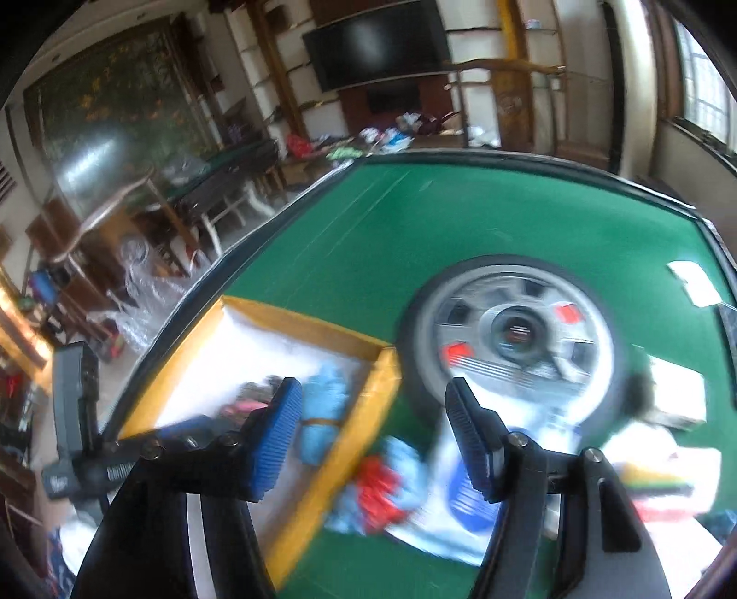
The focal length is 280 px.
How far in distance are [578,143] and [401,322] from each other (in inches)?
87.56

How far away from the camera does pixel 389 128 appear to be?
213.5 cm

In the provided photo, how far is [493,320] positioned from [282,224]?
37.4 centimetres

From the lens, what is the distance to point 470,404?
0.093m

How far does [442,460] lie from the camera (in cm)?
15.0

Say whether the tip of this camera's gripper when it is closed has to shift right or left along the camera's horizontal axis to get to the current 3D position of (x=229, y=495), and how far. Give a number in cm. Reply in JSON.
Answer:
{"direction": "left", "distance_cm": 3.8}

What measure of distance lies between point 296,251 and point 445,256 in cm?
20.4

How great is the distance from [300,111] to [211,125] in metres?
1.141

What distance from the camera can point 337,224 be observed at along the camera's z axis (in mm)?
406

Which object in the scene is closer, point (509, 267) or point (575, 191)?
point (509, 267)

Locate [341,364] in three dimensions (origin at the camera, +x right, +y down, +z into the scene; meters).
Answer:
(-0.024, 0.042, 0.228)

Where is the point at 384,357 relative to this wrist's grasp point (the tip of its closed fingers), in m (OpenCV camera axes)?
(0.008, -0.006, 0.059)

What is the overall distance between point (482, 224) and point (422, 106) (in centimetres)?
223.2

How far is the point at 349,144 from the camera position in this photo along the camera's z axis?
2.218m

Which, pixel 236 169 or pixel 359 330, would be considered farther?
pixel 236 169

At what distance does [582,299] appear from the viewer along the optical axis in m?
0.218

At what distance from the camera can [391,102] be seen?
76.08 inches

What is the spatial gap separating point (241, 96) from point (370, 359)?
3533 mm

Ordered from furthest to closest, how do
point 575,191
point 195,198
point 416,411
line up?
1. point 195,198
2. point 575,191
3. point 416,411

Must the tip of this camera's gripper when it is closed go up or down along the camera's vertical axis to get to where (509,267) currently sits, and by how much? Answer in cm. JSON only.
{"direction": "up", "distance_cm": 8.2}

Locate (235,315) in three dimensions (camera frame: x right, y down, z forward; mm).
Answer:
(-149, 4, 288)

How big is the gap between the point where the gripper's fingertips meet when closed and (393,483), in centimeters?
6.2

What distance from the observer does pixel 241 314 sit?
0.282 m

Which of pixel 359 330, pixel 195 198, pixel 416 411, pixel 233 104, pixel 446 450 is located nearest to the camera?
pixel 446 450

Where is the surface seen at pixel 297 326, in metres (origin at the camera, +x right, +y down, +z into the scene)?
(-0.063, 0.012, 0.239)

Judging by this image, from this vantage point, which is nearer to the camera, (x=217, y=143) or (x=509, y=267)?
(x=509, y=267)

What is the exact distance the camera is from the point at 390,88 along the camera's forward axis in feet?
6.002
